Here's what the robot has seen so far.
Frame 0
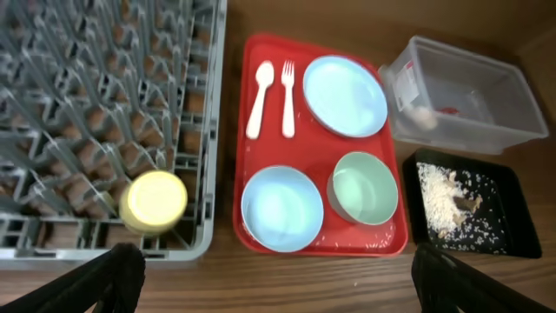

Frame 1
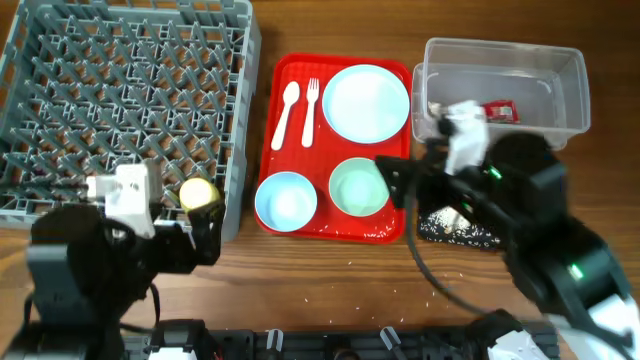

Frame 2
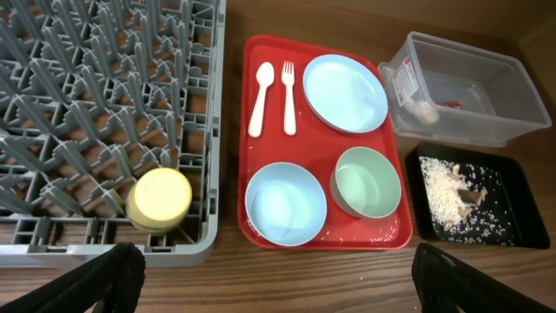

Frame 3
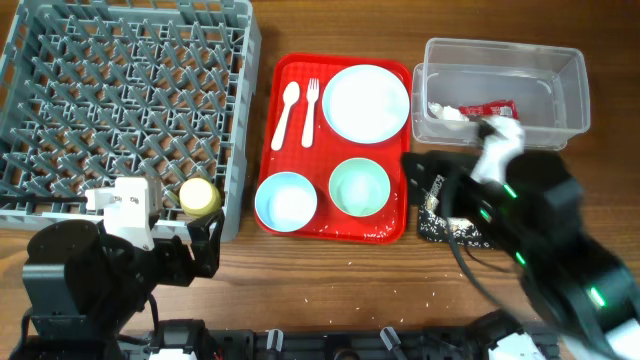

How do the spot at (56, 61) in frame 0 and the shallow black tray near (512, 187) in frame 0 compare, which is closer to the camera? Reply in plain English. The closer one is the spot at (56, 61) in frame 0.
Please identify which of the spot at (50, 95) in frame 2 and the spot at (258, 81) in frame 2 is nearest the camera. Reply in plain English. the spot at (50, 95) in frame 2
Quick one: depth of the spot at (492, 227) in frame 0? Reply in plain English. I'd estimate 21.9 inches.
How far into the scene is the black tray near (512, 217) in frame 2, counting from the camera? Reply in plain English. That's 22.3 inches.
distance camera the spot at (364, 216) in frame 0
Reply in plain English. I'd say 18.3 inches.
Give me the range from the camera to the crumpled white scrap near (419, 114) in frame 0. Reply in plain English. The depth is 20.2 inches.
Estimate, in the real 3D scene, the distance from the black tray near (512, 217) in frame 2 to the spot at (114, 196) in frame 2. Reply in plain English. Best guess: 28.2 inches.
